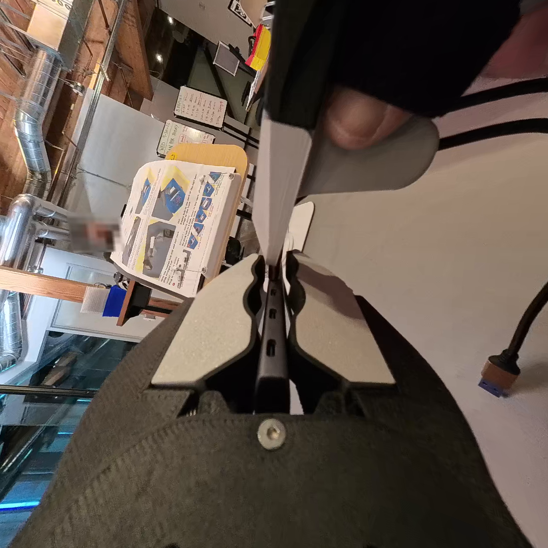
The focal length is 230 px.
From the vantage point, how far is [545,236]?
0.15m

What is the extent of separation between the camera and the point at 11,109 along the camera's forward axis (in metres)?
3.04

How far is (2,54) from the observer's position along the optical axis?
270.2 cm

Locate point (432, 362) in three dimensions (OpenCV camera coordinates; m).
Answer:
(0.137, 0.076, 0.199)

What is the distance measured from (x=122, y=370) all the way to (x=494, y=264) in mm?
243

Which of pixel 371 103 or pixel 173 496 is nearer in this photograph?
pixel 173 496

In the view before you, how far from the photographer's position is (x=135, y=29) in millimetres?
4524

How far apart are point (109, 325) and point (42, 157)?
7.818 ft

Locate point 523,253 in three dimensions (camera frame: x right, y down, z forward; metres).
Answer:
(0.177, -0.014, 0.163)

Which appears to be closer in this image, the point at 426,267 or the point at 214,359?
the point at 214,359

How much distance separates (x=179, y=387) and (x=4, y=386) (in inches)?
83.05

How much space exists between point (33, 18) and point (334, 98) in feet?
13.68

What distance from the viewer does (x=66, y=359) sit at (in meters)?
4.08

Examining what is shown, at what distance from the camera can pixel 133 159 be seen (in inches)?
162.59

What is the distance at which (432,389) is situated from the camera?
0.200 feet

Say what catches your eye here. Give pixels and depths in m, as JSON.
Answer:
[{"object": "blue-tipped plug", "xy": [498, 376], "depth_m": 0.149}]

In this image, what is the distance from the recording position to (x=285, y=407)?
6.2 cm
